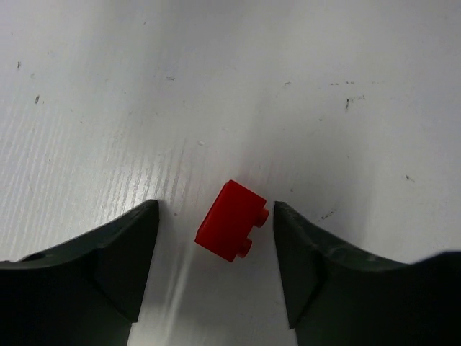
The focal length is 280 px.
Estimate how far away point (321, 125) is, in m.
0.16
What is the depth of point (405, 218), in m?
0.16
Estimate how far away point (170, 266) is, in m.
0.15
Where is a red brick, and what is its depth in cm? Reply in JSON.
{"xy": [232, 231], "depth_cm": 12.3}
